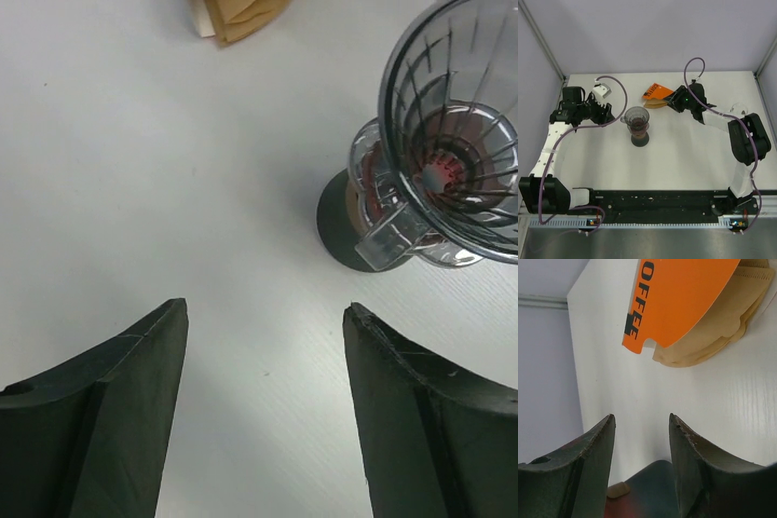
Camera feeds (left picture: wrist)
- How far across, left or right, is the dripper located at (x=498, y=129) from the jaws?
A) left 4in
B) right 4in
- B) right 4in
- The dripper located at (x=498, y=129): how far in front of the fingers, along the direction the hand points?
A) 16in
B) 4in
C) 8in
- B) 4in
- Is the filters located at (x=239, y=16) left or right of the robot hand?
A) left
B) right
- A) left
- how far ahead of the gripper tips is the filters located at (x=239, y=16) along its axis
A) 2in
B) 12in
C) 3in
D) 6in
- B) 12in
